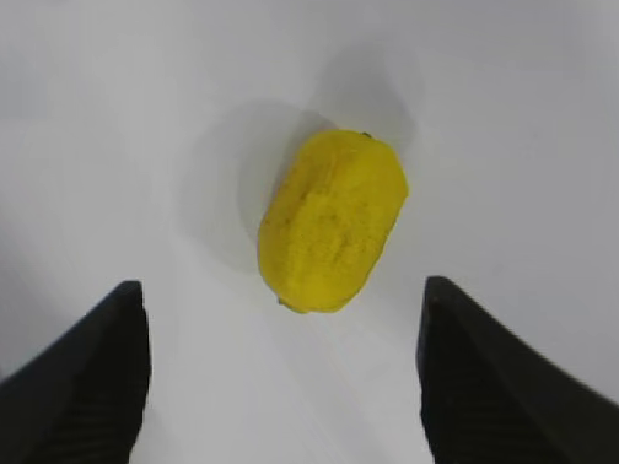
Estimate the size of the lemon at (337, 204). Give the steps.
Real size: about 7.1 cm
Edge pixels: (289, 307), (370, 135)
Apparent size = sqrt((370 - 289)^2 + (307 - 135)^2) = 190 px
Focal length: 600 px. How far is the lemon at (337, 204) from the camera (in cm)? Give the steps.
Depth = focal length * real size / apparent size = 600 * 7.1 / 190 = 22.4 cm
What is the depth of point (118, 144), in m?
0.247
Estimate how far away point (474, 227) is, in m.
0.255
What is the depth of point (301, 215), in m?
0.217
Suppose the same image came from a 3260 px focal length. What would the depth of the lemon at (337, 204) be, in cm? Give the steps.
Depth = focal length * real size / apparent size = 3260 * 7.1 / 190 = 121.8 cm
